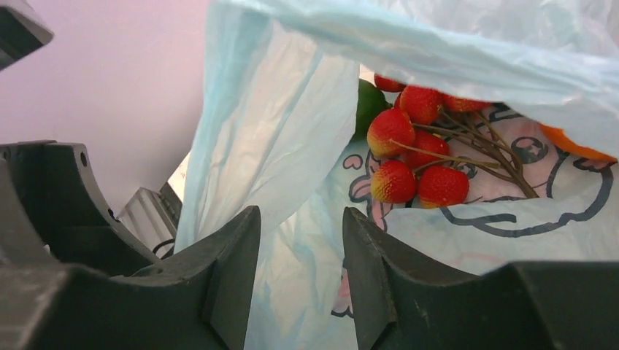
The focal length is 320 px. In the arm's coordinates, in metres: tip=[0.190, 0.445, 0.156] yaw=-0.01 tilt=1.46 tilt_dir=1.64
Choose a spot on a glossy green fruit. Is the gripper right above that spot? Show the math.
Glossy green fruit: at (372, 103)
Where the gripper would land: (400, 279)
Error right in the image ≈ 0.011 m (measured in the arm's xy plane; from this camera angle, the point appears left of the landing spot)
Error up in the image ≈ 0.150 m
Image right, in the arm's axes = (cos(yaw), sin(yaw)) = (cos(-0.01), sin(-0.01)) = (1.000, -0.010)
Image up, in the arm's axes = (-sin(yaw), cos(yaw)) = (0.010, 1.000)
Move = error right × image right + error up × image up = 0.011 × (1.000, -0.010) + 0.150 × (0.010, 1.000) = (0.012, 0.150) m
Goal = tip + move = (0.190, 0.445) + (0.012, 0.150) = (0.202, 0.595) m
Length of the move = √(0.012² + 0.150²) = 0.150 m
Lined up (within 0.02 m)? 0.150 ≥ 0.02, so no
